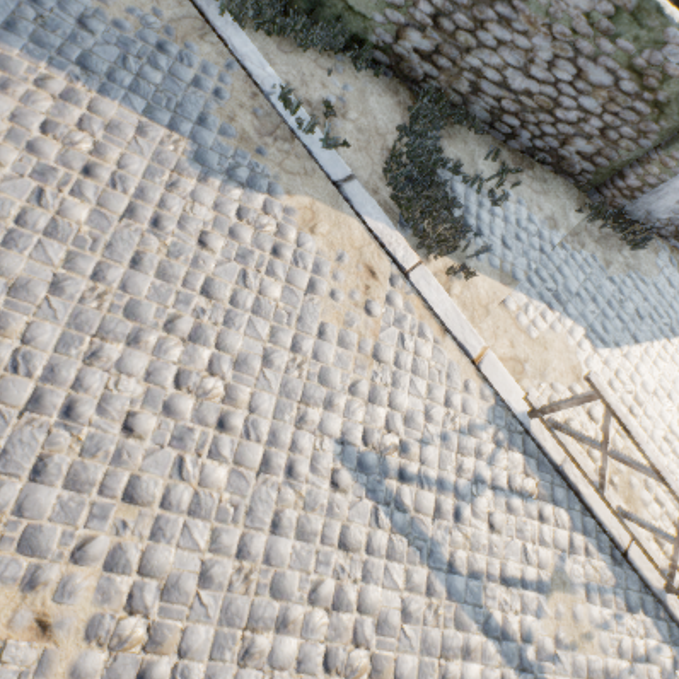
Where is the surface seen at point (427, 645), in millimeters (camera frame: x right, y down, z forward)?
(889, 2948, 5543)

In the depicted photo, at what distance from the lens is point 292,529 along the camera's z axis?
5338 millimetres

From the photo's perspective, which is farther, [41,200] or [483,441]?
[483,441]

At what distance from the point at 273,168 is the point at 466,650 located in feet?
18.6

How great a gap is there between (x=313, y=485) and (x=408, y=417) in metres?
1.38

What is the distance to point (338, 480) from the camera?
5676mm

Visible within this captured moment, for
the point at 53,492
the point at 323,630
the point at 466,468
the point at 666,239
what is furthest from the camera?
the point at 666,239

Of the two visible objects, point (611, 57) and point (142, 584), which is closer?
point (142, 584)

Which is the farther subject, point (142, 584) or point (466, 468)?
point (466, 468)

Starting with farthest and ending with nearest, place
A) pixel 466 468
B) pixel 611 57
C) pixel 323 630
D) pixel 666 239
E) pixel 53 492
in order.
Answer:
pixel 666 239 → pixel 611 57 → pixel 466 468 → pixel 323 630 → pixel 53 492

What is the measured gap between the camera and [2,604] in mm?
4326

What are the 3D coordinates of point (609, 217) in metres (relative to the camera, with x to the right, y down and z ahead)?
(4.88, -2.21, 9.21)

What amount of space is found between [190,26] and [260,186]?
231cm

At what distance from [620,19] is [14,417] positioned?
8.11 meters

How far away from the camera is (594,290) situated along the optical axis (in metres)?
8.54

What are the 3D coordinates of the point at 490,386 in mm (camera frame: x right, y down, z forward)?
(1964, 578, 6927)

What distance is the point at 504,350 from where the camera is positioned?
7.23 metres

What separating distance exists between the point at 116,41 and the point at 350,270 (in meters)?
3.68

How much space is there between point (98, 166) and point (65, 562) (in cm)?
360

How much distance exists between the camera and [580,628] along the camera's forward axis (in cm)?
637

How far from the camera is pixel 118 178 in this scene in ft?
18.6

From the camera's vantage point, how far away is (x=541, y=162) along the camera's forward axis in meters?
9.01

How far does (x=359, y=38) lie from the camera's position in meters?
7.63
